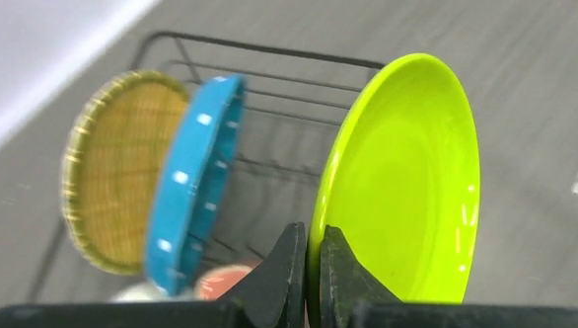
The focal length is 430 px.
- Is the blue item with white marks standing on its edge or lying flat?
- It is standing on its edge.
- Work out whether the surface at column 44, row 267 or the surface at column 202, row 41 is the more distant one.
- The surface at column 202, row 41.
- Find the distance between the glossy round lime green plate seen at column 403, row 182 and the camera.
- 7.6 inches.
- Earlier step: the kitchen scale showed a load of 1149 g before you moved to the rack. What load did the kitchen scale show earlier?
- 1149 g
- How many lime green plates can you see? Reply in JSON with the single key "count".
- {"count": 1}
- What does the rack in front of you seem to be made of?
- It seems to be made of thin metal wire.
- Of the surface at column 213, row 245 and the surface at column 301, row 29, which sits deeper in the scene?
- The surface at column 301, row 29.
